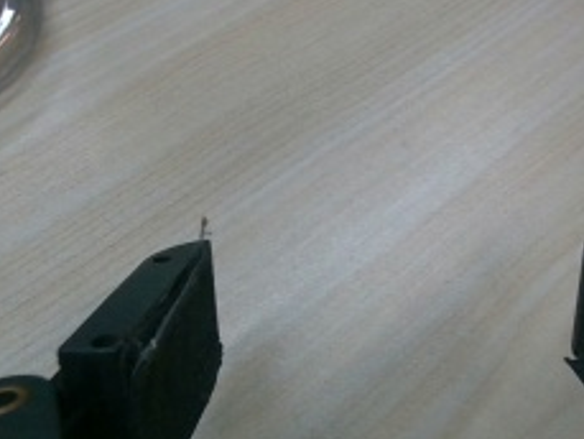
- Is the spot at column 240, row 256 more than 5.3 centimetres from where the picture was taken? (yes/no)
- yes
- 3 centimetres: is the spot at column 118, row 338 farther than that from the camera? (yes/no)
- yes
- What distance separates the spot at column 383, row 164 from the spot at column 118, row 338 (cm)? Use a full sentence.
- The 3D distance between the spot at column 383, row 164 and the spot at column 118, row 338 comes to 8.9 centimetres.
- camera to the spot at column 549, row 251 distance pls
Measure in cm. Use a full sentence.
- In camera coordinates, the spot at column 549, row 251 has a depth of 12.7 centimetres.
